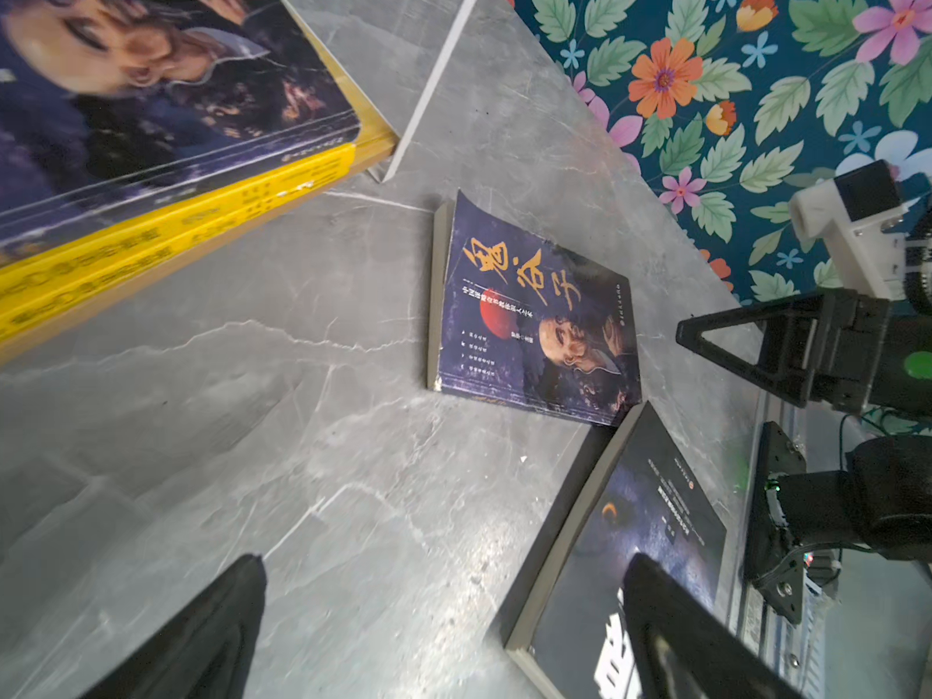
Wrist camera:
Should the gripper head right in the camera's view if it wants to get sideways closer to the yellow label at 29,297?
no
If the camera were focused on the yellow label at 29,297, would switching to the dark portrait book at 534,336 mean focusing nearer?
no
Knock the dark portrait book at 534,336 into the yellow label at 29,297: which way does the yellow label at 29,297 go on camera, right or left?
left
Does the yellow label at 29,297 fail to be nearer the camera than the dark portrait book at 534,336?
no
